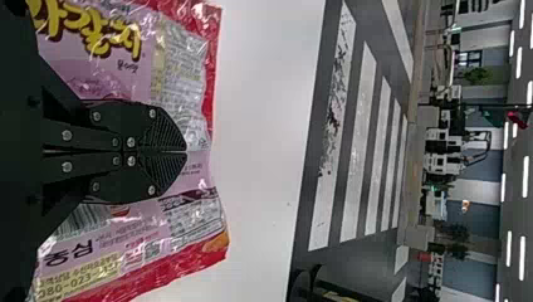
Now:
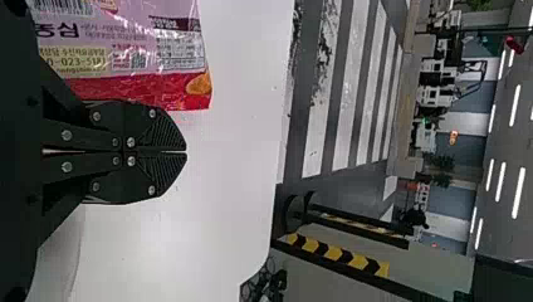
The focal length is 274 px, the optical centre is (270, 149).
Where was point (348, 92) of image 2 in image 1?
[356, 161]
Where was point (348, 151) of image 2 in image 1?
[357, 220]
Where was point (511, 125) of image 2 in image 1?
[524, 194]
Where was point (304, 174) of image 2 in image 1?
[311, 246]
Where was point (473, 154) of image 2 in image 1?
[487, 224]
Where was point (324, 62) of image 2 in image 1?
[333, 133]
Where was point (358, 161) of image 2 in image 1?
[367, 231]
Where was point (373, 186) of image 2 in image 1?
[384, 257]
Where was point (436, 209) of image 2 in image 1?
[453, 284]
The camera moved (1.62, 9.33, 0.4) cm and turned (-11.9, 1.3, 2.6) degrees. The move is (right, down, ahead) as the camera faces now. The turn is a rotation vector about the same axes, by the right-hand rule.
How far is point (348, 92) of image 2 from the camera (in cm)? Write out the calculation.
In image 1: (356, 161)
Lens distortion: small
Without the rotation = (356, 161) rotated by (11.9, -1.3, -2.6) degrees = (350, 100)
Parallax in y = 100 − 92 = 8 px, too small to triangulate
Depth by eye ≈ 307.9 cm
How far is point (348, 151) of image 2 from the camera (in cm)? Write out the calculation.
In image 1: (357, 220)
Lens distortion: small
Without the rotation = (357, 220) rotated by (11.9, -1.3, -2.6) degrees = (349, 158)
Parallax in y = 158 − 151 = 7 px, too small to triangulate
Depth by eye ≈ 339.6 cm
